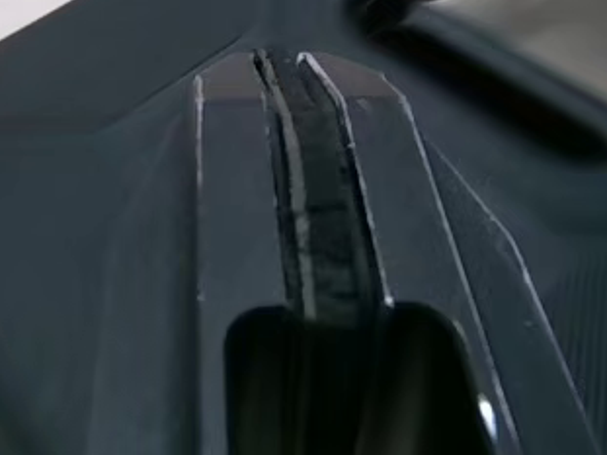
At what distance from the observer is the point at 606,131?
8.65 inches

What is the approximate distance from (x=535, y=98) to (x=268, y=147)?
17.6 centimetres

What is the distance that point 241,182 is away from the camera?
6.5 centimetres

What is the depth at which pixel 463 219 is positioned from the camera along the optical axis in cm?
6.6

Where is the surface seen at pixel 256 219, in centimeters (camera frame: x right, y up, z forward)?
(-0.4, 0.1, 6.2)

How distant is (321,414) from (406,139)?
0.99 inches

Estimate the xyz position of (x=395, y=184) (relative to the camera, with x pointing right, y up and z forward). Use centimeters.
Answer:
(0.8, 0.4, 6.7)

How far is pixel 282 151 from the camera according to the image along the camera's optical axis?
6.9cm

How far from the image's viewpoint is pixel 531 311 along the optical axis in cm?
6.3

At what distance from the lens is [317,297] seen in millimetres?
61

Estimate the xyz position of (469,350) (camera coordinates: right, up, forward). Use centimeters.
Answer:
(1.2, -0.9, 5.9)

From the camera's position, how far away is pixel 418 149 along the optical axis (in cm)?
7.0

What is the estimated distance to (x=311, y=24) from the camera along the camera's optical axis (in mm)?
241

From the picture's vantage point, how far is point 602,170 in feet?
0.704
